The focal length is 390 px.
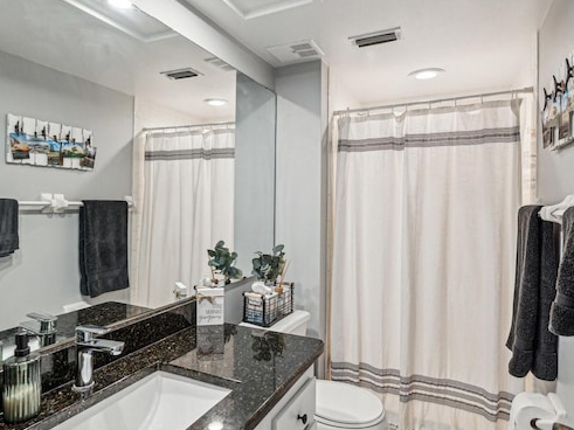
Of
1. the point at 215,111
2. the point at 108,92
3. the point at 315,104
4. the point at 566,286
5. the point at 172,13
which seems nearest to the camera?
the point at 566,286

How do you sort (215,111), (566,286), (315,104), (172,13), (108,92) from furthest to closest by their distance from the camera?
(315,104), (215,111), (172,13), (108,92), (566,286)

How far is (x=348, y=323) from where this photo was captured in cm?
254

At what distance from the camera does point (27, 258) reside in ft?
3.66

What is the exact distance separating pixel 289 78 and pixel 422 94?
1.27 m

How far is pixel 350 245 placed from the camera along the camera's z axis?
253 cm

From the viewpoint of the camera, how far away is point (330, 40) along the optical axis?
2116 millimetres

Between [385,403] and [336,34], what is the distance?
2218mm

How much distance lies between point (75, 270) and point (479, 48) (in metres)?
2.35

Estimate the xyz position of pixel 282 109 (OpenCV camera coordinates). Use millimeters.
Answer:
(-34, -690, 2497)

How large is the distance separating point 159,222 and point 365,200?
136 centimetres

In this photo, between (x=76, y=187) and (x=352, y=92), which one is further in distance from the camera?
(x=352, y=92)

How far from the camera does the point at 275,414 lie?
1.17 m

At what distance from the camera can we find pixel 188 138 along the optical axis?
184 centimetres

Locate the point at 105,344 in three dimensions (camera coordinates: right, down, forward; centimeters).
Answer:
(-54, 38, 113)

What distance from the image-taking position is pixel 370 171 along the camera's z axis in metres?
2.50

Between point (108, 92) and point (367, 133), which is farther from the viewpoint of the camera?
point (367, 133)

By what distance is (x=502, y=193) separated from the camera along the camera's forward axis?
2228 millimetres

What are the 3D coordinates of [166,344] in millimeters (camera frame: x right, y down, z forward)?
(-478, 509, 1519)

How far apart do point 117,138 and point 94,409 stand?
2.94 ft

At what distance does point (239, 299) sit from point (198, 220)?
0.54 meters

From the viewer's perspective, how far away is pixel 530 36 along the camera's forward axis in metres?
2.08

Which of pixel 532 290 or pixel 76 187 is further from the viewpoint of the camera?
pixel 532 290
